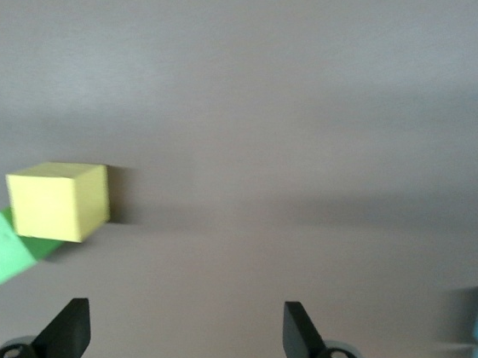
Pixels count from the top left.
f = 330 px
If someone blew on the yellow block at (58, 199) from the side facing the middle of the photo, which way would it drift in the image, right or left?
left
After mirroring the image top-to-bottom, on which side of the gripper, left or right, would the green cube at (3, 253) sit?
left
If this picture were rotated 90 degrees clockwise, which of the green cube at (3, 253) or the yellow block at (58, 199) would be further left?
the green cube
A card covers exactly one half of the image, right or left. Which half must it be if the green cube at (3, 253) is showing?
right
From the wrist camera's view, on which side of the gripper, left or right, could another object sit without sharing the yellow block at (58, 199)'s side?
right
